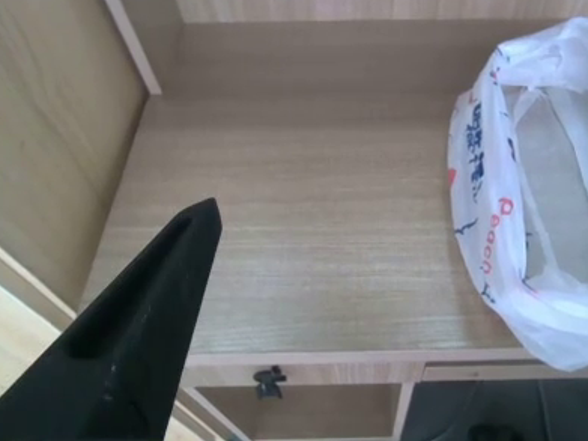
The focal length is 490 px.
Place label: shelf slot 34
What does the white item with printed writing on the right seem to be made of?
It seems to be made of thin plastic.
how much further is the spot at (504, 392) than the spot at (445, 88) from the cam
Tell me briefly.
Roughly 0.450 metres.
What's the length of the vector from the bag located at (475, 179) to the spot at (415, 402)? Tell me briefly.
Just about 0.784 metres.
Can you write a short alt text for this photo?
A robot gripper's view of a mostly bare wood-grain surface with a white bag at its right side.
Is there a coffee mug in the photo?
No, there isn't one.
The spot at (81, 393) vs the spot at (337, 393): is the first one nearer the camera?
Yes
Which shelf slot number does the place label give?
The label gives shelf slot 34.
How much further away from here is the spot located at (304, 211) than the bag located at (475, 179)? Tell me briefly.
by 0.082 metres
